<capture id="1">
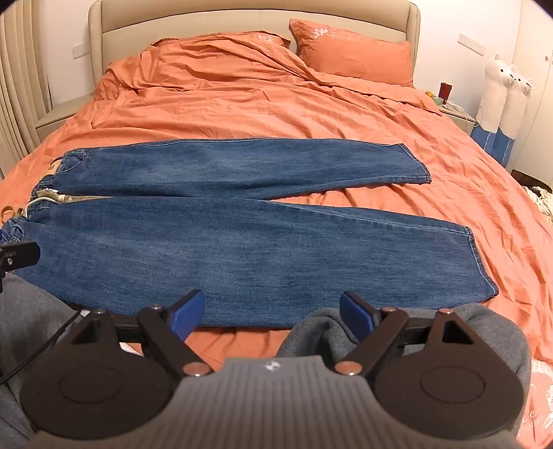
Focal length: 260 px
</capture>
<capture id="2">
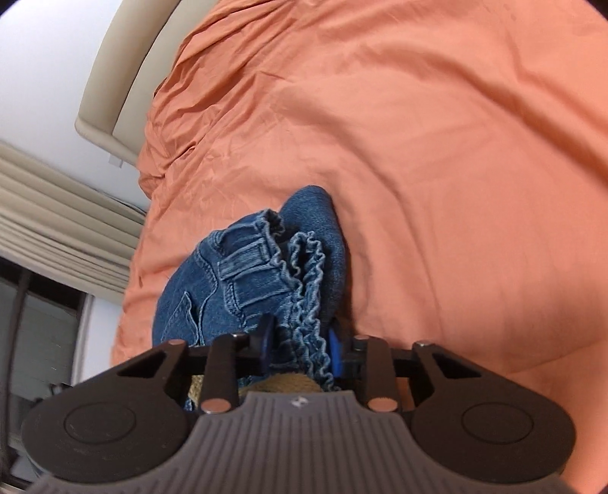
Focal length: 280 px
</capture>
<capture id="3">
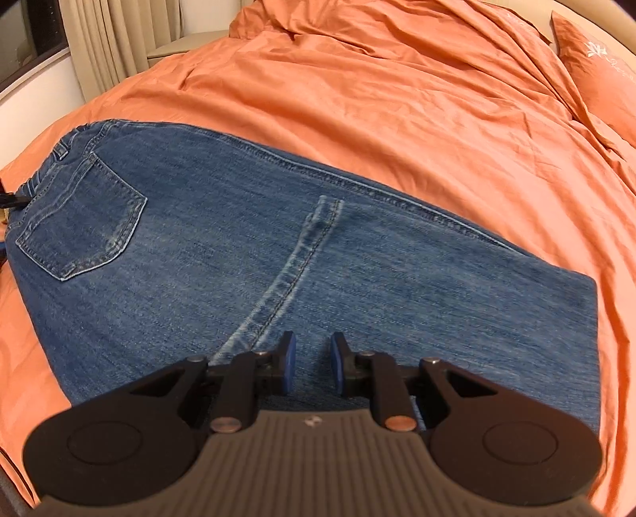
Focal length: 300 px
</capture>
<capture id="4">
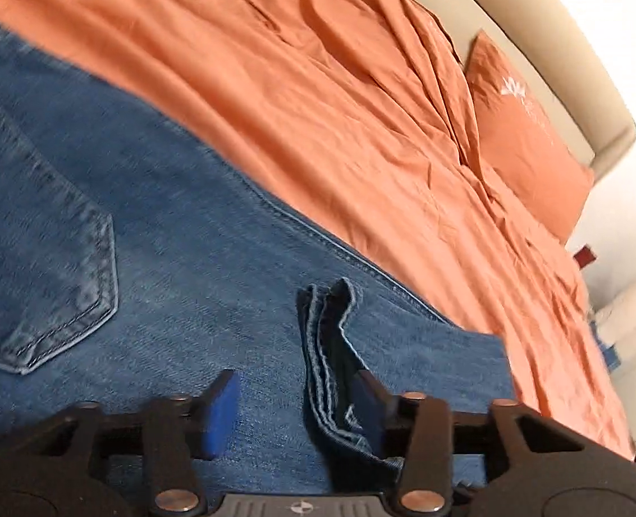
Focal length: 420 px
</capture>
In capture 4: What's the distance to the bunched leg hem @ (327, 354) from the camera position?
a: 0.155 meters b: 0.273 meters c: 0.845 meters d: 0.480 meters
b

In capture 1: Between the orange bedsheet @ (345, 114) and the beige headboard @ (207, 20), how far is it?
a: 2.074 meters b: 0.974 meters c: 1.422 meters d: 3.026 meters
b

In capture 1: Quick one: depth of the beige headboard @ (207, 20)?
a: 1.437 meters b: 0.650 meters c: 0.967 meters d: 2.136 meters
c

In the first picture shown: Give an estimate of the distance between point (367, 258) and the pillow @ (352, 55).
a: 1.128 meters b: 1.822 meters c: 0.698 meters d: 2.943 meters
a

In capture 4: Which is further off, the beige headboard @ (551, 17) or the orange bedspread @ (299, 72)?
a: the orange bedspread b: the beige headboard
b

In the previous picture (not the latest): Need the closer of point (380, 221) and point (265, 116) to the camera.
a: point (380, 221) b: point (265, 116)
a

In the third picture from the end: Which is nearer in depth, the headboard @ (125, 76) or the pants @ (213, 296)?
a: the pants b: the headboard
a

